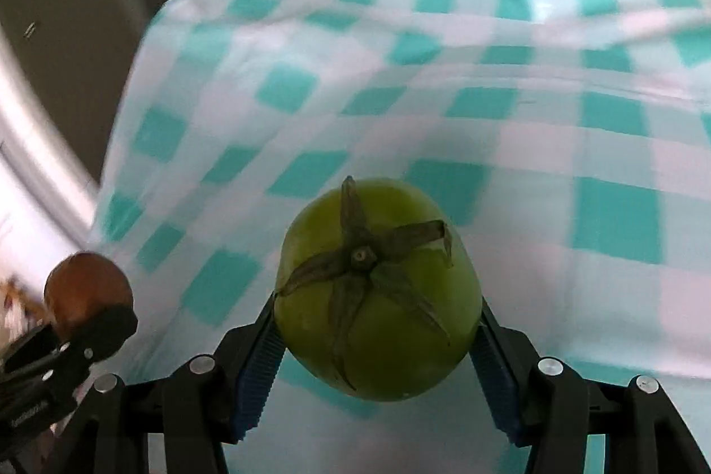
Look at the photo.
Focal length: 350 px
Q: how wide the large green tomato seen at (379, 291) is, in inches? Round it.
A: about 2 inches
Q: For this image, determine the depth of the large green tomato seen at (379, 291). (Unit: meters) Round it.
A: about 0.08 meters
